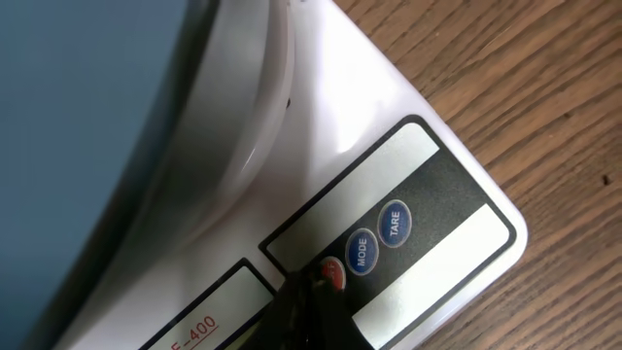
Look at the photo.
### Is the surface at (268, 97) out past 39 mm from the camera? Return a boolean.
True

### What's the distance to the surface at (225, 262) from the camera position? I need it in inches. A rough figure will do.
4

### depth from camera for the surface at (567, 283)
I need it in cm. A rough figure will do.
12

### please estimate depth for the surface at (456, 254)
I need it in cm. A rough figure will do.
10

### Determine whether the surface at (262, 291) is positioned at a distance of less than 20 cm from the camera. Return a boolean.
True

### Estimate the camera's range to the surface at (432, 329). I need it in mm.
107

